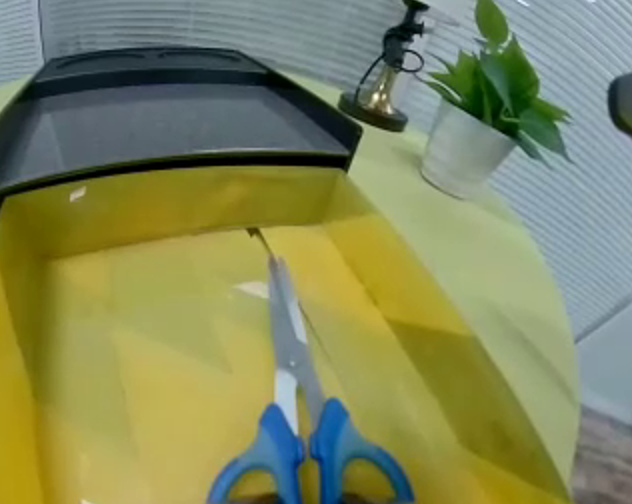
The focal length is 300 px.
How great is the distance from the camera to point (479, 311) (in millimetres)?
224

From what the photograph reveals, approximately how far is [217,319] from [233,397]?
43 mm

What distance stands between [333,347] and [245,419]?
6.0 cm

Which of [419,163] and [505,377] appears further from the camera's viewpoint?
[419,163]

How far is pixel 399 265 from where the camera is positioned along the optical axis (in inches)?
6.96

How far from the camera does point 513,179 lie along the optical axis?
2.558 ft

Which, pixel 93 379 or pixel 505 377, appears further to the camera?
pixel 505 377

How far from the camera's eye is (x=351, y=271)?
0.198 meters

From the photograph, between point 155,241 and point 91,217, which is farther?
point 155,241

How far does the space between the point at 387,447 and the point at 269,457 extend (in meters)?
0.059

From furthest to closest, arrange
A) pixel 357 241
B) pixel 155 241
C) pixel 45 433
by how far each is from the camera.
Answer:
pixel 357 241
pixel 155 241
pixel 45 433

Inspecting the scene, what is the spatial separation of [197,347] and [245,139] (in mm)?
123

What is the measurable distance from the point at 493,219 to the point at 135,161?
0.402 m

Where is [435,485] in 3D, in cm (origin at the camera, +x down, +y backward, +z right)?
(10.2, -10.5, 5.8)

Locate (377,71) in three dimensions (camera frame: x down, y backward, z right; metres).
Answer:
(-0.336, -0.549, 0.111)

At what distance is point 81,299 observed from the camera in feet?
0.419

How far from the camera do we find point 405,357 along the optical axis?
0.158 meters

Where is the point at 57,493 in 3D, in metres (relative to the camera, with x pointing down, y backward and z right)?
(0.079, -0.063, -0.095)

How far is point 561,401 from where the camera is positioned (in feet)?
0.586

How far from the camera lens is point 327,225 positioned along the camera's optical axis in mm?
222

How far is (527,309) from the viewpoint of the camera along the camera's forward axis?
9.93 inches

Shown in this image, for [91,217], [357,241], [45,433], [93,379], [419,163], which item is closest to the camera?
[45,433]

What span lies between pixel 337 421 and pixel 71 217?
0.159 meters
